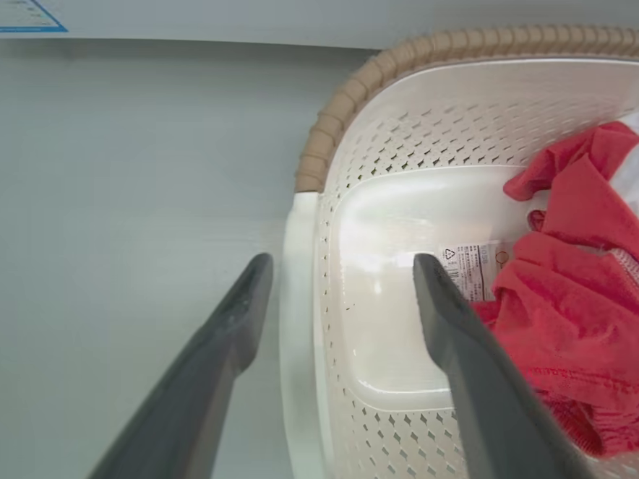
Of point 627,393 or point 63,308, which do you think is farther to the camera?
point 63,308

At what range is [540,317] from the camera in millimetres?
180

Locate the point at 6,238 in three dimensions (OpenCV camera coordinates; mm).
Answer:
(-212, -1, 244)

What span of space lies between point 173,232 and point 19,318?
116 mm

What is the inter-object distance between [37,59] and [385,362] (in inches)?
12.26

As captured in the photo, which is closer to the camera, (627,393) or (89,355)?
(627,393)

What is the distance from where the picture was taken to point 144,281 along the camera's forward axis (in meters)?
0.252

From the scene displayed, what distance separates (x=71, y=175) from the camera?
253mm

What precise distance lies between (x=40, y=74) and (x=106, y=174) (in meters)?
0.081

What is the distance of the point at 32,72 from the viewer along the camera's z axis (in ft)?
0.816

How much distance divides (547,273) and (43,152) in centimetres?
33.1

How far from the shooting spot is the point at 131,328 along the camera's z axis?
0.816 feet

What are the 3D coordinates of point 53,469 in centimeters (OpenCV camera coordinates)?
(-17.9, 15.4, 23.1)

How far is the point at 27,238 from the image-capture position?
0.808 ft

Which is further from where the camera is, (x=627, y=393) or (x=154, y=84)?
(x=154, y=84)

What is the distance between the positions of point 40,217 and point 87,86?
0.097 m

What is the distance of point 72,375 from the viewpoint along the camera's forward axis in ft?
0.800

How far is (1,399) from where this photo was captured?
232 mm

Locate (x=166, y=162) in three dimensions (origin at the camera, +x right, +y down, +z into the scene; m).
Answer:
(-0.109, -0.056, 0.261)

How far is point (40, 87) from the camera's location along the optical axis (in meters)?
0.250

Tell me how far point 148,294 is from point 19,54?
187mm
